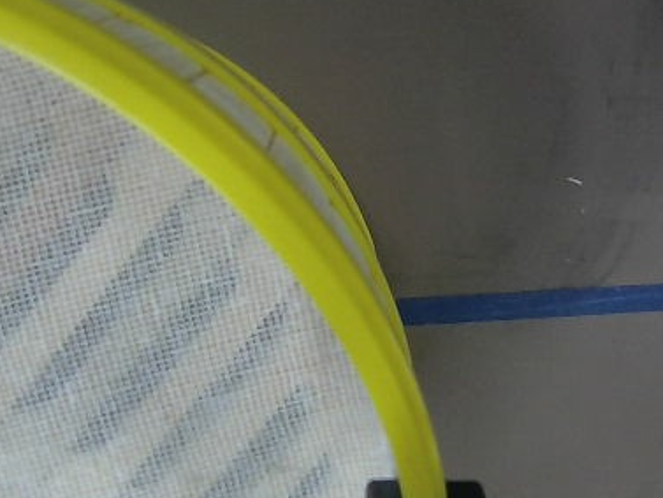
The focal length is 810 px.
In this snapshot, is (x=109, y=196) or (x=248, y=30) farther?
(x=248, y=30)

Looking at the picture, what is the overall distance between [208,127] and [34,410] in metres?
0.081

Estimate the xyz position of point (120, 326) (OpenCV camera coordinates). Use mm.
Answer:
(-41, 15, 160)

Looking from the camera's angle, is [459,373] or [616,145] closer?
[616,145]

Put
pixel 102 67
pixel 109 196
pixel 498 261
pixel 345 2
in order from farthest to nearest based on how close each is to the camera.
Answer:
pixel 498 261 > pixel 345 2 > pixel 109 196 > pixel 102 67

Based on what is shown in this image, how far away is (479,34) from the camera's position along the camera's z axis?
251 millimetres

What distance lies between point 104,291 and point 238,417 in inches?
1.43

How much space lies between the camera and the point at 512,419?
0.287m

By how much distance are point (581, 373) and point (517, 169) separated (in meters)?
0.077

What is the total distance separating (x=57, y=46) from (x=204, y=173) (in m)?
0.026

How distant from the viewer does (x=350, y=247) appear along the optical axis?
13.1cm

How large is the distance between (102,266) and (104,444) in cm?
3.8

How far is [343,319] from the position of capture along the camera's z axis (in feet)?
0.408

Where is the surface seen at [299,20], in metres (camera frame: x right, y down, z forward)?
(-0.010, -0.071, 0.249)

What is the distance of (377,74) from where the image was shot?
25.4 centimetres

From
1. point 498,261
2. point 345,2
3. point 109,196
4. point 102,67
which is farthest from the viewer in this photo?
point 498,261

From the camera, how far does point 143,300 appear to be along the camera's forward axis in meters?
0.159

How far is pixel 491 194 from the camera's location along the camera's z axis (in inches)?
10.43

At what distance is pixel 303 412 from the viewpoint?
0.164m

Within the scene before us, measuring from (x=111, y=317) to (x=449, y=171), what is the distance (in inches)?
5.37

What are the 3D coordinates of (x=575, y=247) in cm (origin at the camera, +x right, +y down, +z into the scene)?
(8.2, -0.1, 27.0)

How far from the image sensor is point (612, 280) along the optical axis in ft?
0.897

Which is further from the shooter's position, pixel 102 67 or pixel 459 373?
pixel 459 373
